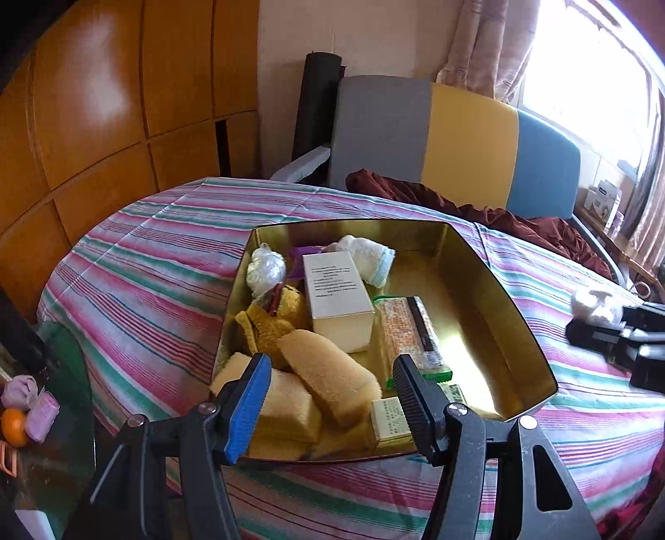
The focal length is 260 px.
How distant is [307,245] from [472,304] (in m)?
0.230

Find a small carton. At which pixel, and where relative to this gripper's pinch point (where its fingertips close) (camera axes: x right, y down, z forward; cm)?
(391, 420), offset (4.0, 5.1, 1.8)

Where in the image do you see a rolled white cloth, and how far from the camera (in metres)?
[368, 260], 0.288 metres

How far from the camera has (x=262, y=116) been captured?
116.4 cm

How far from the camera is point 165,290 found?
0.294 meters

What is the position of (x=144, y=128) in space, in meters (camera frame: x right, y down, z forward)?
(-0.612, -0.527, 0.540)

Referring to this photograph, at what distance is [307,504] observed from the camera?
134 mm

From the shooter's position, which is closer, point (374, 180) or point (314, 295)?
point (314, 295)

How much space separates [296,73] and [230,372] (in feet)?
4.707

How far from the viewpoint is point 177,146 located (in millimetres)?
719

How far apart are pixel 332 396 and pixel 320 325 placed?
2.64 inches

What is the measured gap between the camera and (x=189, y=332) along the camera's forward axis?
247 millimetres

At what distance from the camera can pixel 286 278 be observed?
290 mm

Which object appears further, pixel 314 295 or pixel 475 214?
pixel 475 214

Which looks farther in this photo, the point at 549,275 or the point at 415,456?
the point at 549,275

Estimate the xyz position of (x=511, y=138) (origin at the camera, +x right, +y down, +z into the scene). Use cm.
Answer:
(71.9, -60.1, 68.8)

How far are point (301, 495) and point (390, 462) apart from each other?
0.234 feet

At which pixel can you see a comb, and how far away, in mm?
[412,332], 224 mm

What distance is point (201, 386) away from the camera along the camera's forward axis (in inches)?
7.93

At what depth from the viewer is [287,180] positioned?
656 mm

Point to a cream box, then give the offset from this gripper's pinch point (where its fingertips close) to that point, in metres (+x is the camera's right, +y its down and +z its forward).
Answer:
(337, 299), offset (0.005, -0.026, 0.081)
